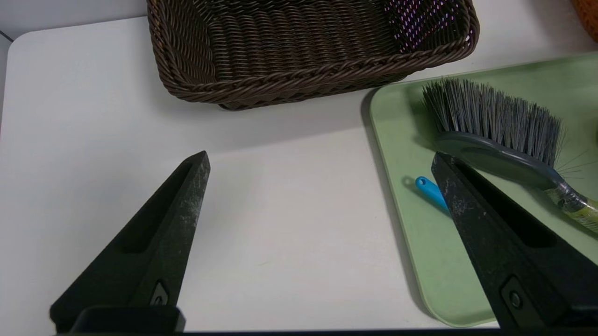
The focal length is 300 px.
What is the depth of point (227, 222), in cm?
32.3
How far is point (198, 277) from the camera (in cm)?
30.6
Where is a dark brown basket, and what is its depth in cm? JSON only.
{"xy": [250, 52], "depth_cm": 37.3}
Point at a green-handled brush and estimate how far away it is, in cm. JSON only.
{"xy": [499, 131], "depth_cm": 30.8}
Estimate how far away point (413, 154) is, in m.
0.347
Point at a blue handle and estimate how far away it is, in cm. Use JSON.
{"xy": [426, 185], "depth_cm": 31.5}
